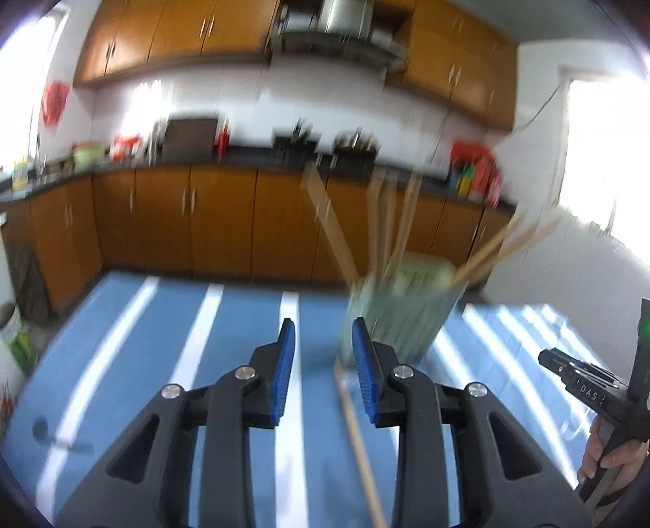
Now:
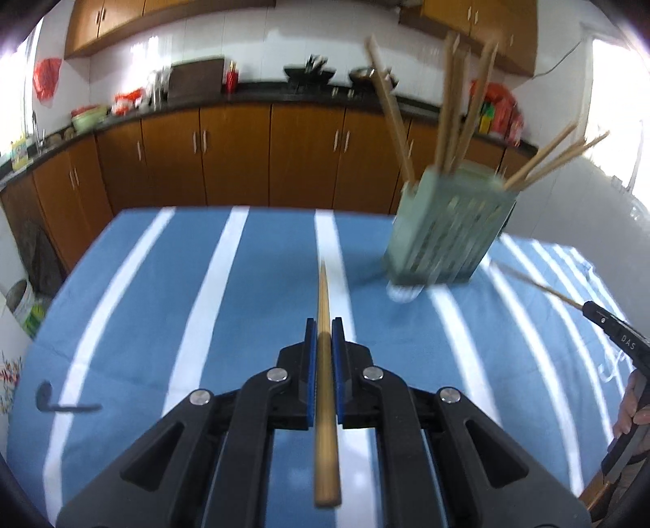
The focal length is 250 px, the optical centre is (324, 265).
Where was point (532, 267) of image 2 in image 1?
[494, 340]
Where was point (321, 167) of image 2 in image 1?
[302, 235]
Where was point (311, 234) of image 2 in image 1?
[275, 320]
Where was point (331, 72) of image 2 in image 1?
[316, 141]
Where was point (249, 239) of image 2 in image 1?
[220, 323]
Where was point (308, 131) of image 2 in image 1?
[291, 200]
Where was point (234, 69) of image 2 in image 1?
[226, 131]
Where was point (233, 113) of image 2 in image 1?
[221, 176]
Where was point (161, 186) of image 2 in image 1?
[149, 239]
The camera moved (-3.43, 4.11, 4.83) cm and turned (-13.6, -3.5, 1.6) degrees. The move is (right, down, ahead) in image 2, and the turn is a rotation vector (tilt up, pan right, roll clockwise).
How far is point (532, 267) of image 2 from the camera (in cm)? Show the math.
Match in image 1: (494, 340)
Lens distortion: too large to triangulate
Depth by eye ≈ 36.5 cm
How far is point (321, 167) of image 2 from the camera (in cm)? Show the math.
Match in image 1: (302, 235)
Lens distortion: small
Corrected for the turn = (302, 235) rotated by (13.6, 3.5, -1.6) degrees = (315, 173)
Parallax in x = 315 - 321 = -6 px, too small to triangulate
Depth by eye ≈ 131.1 cm
